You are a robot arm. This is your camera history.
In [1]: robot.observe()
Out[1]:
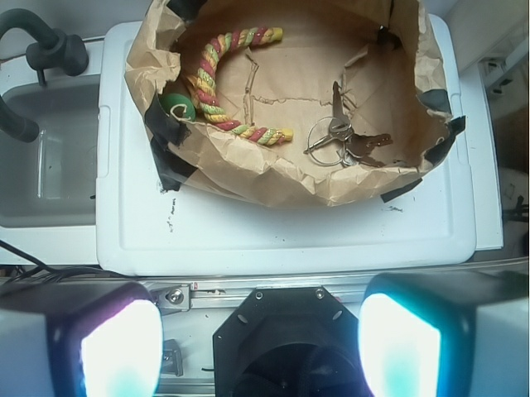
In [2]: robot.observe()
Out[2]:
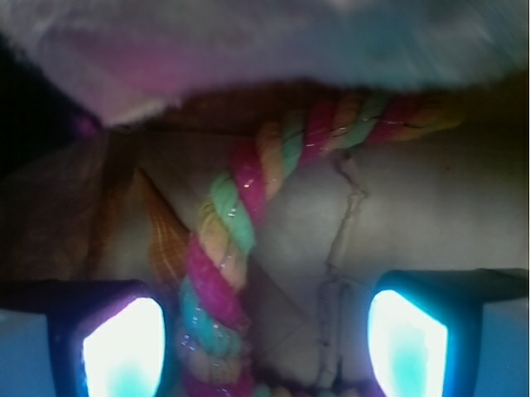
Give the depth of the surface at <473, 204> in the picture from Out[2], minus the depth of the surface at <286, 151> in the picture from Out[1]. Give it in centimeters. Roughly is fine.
-17
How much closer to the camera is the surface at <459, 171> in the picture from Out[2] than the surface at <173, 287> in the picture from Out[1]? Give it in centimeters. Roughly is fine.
17
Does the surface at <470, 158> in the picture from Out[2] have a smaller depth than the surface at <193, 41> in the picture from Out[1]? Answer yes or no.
Yes
